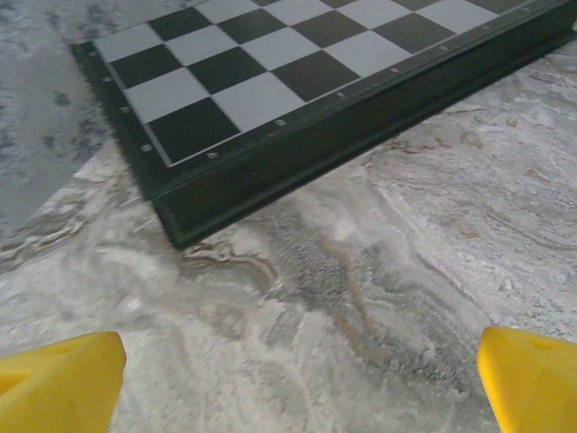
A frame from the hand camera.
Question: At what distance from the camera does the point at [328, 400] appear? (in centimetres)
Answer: 14.4

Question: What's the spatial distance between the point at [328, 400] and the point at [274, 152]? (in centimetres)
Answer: 12.0

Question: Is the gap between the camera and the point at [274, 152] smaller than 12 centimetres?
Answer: nope

